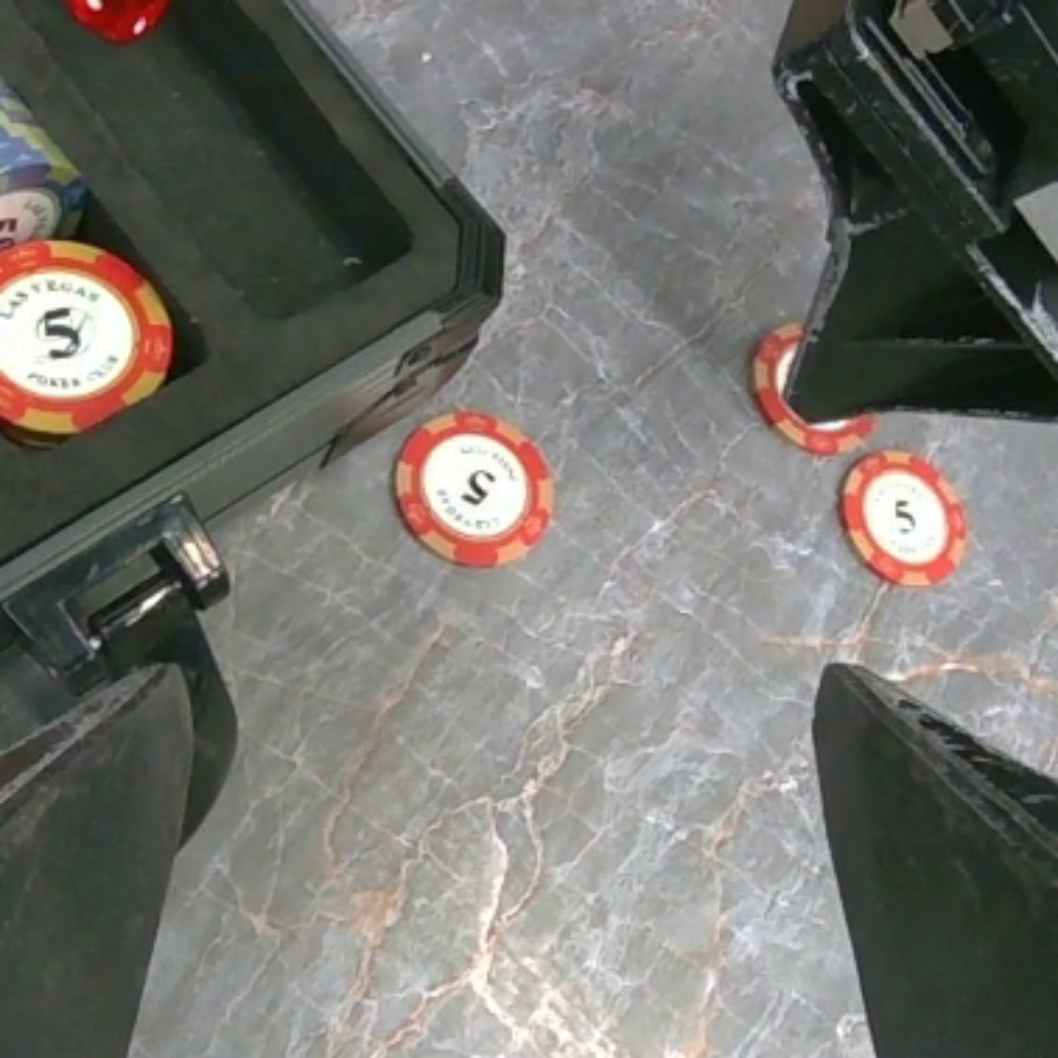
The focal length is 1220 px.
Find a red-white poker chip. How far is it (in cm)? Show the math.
Location: (468, 480)
Opposite edges: (396, 489), (552, 489)
Apparent span = 552 - 396 = 156 px
Actual span ≈ 3.9 cm
Depth = focal length × actual span / apparent span = 1220 × 3.9 / 156 = 30.5 cm
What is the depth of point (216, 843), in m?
0.253
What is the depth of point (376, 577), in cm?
28.3
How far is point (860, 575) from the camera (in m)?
0.328
